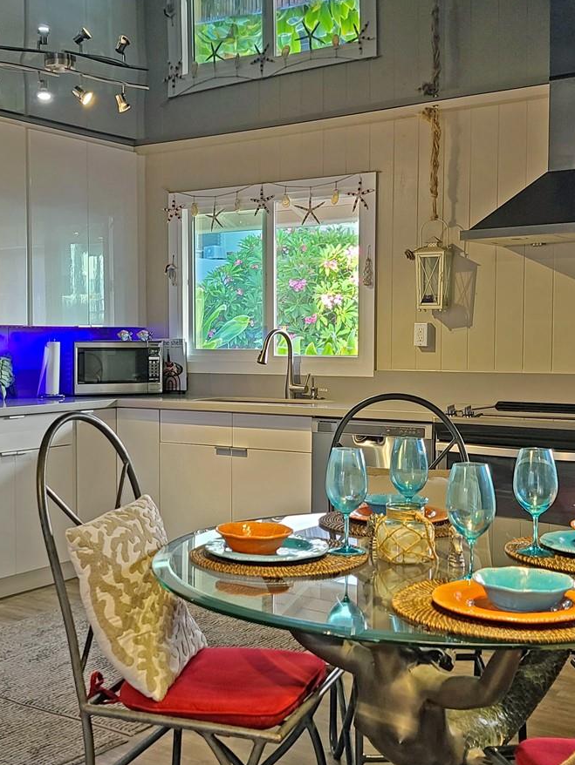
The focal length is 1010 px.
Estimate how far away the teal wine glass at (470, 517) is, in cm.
186.3
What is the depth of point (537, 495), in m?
2.10
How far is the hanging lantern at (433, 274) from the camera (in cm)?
491.5
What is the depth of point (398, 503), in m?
2.55
